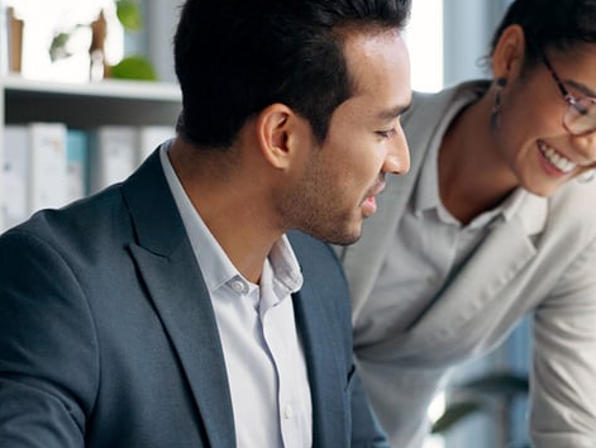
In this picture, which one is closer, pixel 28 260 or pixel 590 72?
pixel 28 260

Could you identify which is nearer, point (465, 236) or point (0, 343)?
point (0, 343)

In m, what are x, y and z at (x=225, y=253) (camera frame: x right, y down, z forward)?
(-0.08, 0.03, 1.44)

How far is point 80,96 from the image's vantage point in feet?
9.00

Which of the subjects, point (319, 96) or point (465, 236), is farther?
point (465, 236)

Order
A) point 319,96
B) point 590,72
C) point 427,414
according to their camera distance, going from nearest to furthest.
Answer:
point 319,96, point 590,72, point 427,414

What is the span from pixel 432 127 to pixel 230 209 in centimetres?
65

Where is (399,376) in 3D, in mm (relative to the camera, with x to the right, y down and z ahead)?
(179, 270, 2178)

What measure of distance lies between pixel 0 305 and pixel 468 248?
38.2 inches

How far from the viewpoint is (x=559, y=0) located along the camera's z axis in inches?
71.9

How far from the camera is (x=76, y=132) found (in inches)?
105

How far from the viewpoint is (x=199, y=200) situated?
4.69 feet

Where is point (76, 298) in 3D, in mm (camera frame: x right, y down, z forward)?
(-220, 74, 1242)

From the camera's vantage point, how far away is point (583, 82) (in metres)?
1.77

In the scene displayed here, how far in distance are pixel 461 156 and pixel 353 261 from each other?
9.8 inches

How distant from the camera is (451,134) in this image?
2015 mm

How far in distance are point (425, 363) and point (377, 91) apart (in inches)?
32.9

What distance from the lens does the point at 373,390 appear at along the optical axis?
2.19m

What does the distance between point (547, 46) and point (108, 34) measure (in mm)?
1461

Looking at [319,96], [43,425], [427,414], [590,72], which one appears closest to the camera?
[43,425]

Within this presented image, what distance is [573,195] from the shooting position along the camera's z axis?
200cm

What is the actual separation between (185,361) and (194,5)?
40 cm

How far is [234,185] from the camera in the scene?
1420mm
